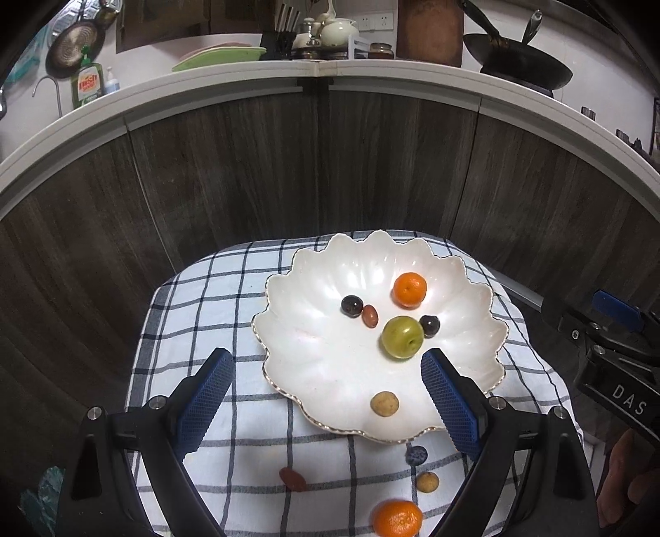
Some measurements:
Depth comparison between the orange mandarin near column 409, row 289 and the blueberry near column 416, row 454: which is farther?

orange mandarin

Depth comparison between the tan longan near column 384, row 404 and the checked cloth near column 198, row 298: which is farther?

checked cloth

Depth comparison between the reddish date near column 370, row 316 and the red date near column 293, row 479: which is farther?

reddish date

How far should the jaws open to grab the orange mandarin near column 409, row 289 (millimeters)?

45

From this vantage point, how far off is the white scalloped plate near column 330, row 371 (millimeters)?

274

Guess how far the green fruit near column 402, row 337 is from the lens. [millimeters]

261

